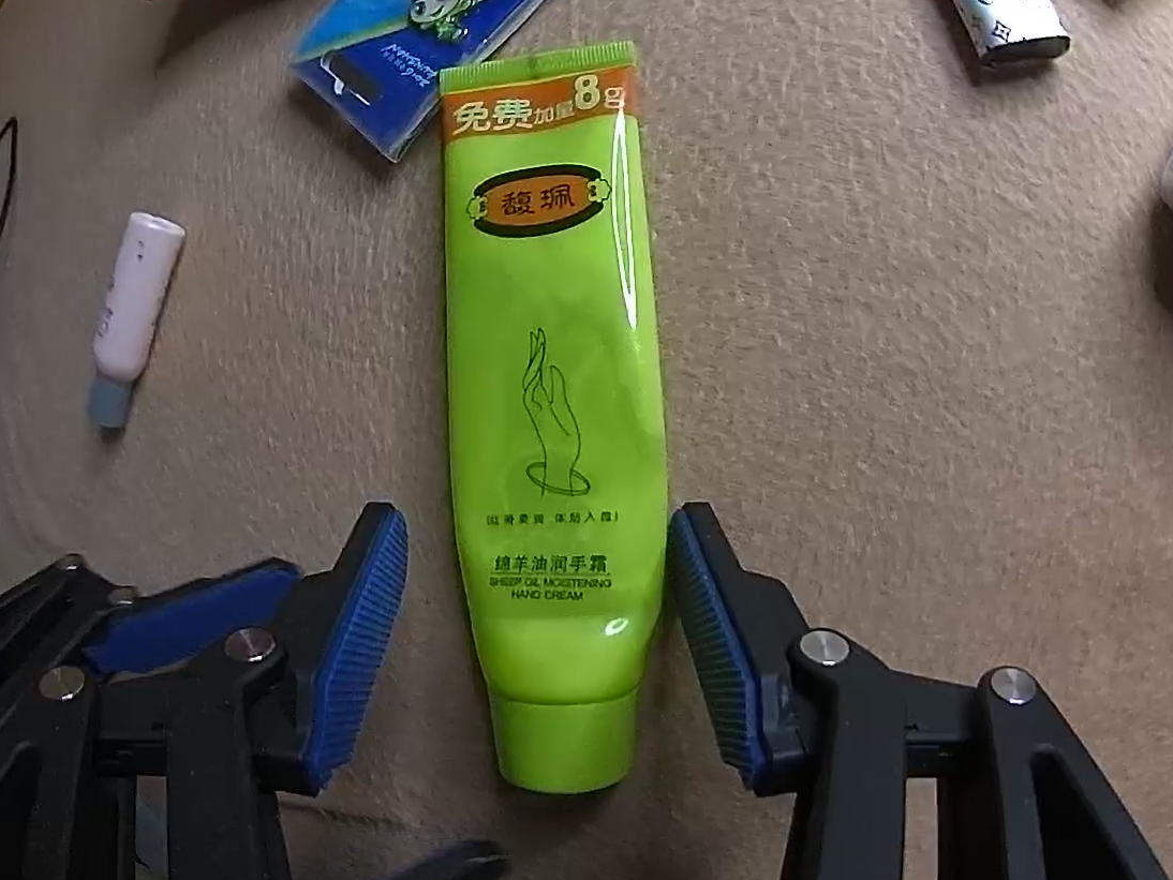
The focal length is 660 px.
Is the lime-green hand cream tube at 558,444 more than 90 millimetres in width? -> no
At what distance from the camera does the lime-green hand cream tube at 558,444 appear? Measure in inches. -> 4.8 inches
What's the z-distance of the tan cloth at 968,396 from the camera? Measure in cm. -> 10.4 centimetres
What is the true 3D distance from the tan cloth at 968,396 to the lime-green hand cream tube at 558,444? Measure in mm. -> 79 millimetres
